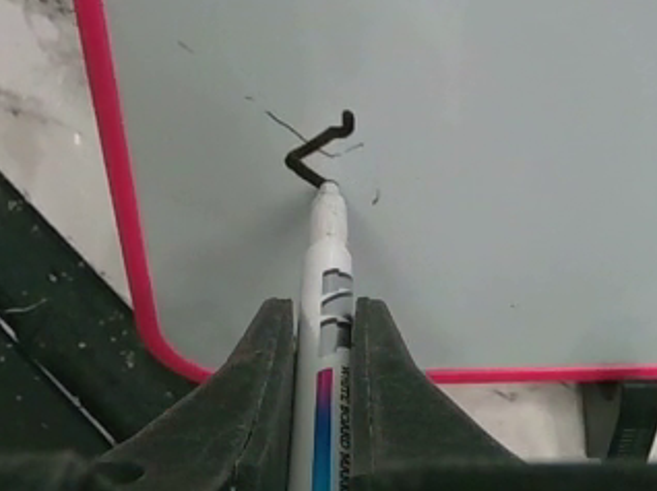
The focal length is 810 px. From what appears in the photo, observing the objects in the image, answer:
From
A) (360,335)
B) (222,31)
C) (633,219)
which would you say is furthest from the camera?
(633,219)

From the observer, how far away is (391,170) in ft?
0.608

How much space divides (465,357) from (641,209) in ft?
0.218

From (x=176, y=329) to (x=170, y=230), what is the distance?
0.033 m

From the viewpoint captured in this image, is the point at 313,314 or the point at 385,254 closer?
the point at 313,314

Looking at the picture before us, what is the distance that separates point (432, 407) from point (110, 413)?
0.581ft

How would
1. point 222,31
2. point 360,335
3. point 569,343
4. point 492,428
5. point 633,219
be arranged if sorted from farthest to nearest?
point 492,428
point 569,343
point 633,219
point 222,31
point 360,335

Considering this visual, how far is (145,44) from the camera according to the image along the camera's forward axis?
16.2cm

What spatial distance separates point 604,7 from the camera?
0.524 ft

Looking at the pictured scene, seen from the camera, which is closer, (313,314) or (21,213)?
(313,314)

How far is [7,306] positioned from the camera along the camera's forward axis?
0.263 metres

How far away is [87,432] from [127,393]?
0.016m

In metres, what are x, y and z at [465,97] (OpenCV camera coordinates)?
(0.030, -0.032, 0.173)

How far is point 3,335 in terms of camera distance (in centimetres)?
25.8

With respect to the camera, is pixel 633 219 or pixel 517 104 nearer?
pixel 517 104

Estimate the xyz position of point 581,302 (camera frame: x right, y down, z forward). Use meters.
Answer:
(0.068, 0.015, 0.216)

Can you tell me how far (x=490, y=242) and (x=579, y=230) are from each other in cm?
2.2

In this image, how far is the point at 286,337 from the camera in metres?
0.127

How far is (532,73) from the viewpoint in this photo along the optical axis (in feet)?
0.556

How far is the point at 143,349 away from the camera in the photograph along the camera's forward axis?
0.847ft

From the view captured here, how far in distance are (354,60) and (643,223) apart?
8.6cm

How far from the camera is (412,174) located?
0.611ft

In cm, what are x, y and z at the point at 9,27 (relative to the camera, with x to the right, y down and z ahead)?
(-11.0, -7.6, 28.2)
